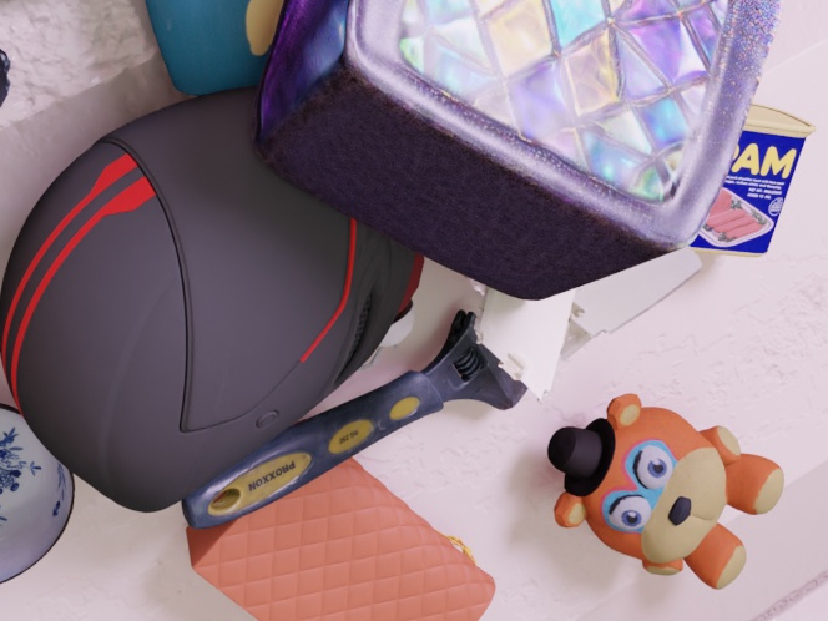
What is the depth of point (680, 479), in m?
0.731
